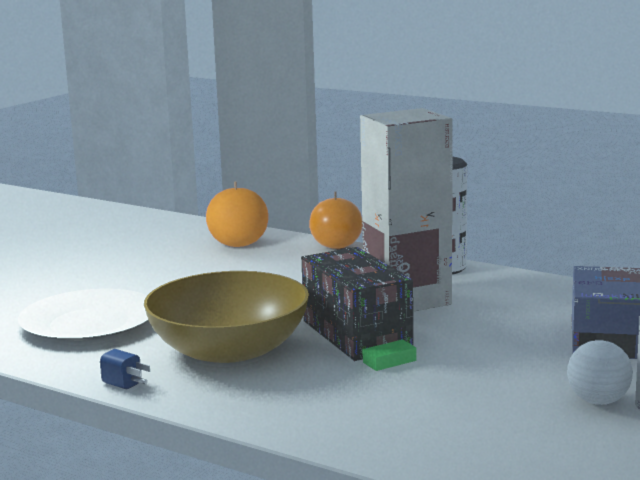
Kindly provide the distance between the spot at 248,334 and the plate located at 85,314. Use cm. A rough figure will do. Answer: 26cm
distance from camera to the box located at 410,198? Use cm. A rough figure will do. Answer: 124cm
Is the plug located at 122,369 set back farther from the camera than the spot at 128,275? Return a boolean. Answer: False
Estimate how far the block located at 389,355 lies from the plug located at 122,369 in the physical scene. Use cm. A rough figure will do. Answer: 25cm
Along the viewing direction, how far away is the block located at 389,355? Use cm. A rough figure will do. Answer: 114cm
